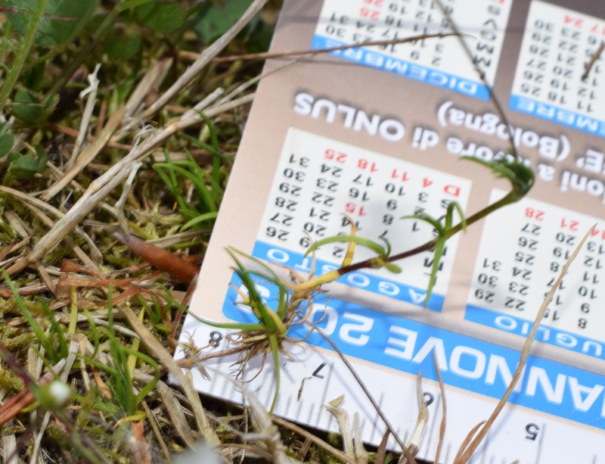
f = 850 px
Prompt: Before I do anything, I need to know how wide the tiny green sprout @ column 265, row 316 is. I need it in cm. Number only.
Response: 0.9

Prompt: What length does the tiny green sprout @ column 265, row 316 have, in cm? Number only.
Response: 1.5

